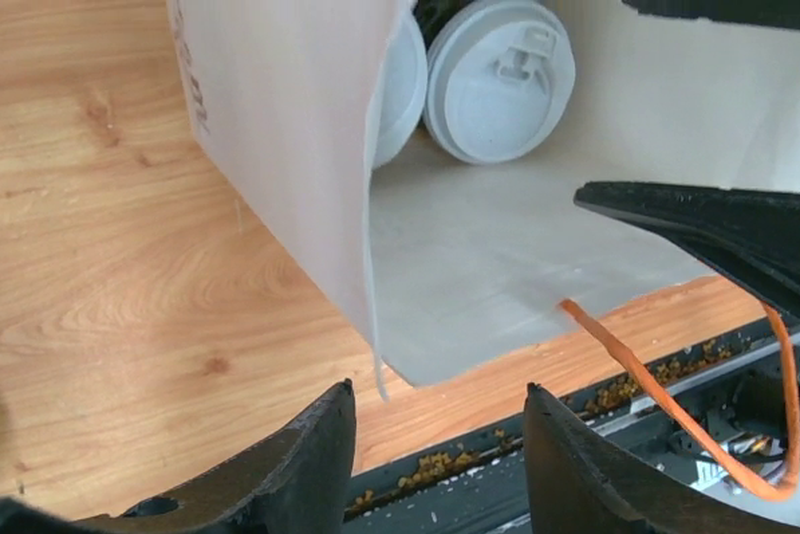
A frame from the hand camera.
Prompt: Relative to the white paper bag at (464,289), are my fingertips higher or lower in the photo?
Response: lower

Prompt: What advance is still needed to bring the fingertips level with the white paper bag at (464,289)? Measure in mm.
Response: 65 mm

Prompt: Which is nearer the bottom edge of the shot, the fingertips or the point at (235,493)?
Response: the point at (235,493)

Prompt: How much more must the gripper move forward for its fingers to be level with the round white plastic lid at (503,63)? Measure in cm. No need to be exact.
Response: 21 cm

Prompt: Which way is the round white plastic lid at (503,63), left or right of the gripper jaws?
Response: right

